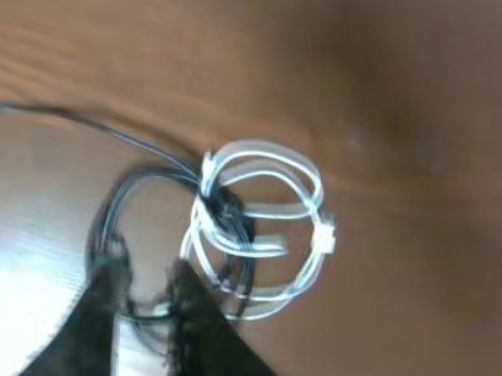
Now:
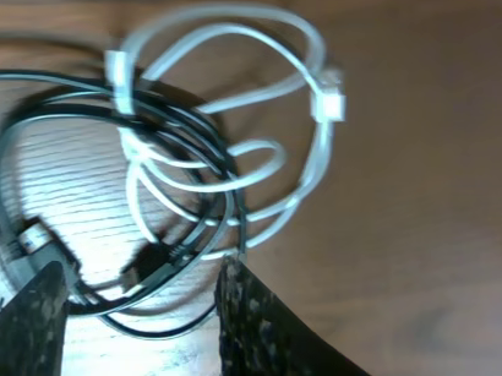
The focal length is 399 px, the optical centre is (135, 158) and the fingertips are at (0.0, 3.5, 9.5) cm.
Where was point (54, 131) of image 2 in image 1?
[158, 190]
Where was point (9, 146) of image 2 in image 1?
[128, 189]
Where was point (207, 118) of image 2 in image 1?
[247, 218]
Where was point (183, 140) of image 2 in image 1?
[230, 223]
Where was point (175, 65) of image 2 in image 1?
[239, 180]
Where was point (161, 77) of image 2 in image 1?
[228, 186]
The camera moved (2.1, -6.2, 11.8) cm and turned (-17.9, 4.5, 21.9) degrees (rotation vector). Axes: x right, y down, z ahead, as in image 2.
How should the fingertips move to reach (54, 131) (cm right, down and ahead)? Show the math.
Match in image 1: (158, 190)
Lens distortion: small
Corrected for the turn = (158, 190) rotated by (17.9, -4.5, -21.9) degrees = (114, 61)
Disparity in y = 61 - 131 = -70 px
Pixels from centre = 61 - 158 = -97 px
Depth = (focal length * move down - pixels from centre * move ahead) / disparity = (399 * (-6.2) - (-97) * 11.8) / (-70) = (-2473.8 - (-1144.6)) / (-70) = -1329.2 / (-70) = 19.0 cm
Right of the camera = (x - centre x) * depth / focal length = (54 - 135) * 19.0 / 399 = -3.9 cm
Down from the camera = (y - centre y) * depth / focal length = (131 - 158) * 19.0 / 399 = -1.3 cm
From the fingertips = (right, down, depth) - fingertips = (-3.9, -1.3, 19.0) - (0.0, 3.5, 9.5) = (-3.9, -4.8, 9.5) cm
Between the fingers? no
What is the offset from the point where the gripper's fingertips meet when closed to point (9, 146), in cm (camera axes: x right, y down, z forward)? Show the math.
Match in image 1: (128, 189)
Lens distortion: small
Corrected for the turn = (128, 189) rotated by (17.9, -4.5, -21.9) degrees = (85, 72)
Disparity in x = 85 - 9 = 76 px
Pixels from centre = 85 - 135 = -50 px
Depth = (focal length * move right - pixels from centre * move ahead) / disparity = (399 * 2.1 - (-50) * 11.8) / 76 = (837.9 - (-590)) / 76 = 1427.9 / 76 = 18.8 cm
Right of the camera = (x - centre x) * depth / focal length = (9 - 135) * 18.8 / 399 = -5.9 cm
Down from the camera = (y - centre y) * depth / focal length = (146 - 158) * 18.8 / 399 = -0.6 cm
From the fingertips = (right, down, depth) - fingertips = (-5.9, -0.6, 18.8) - (0.0, 3.5, 9.5) = (-5.9, -4.1, 9.3) cm
Between the fingers? no
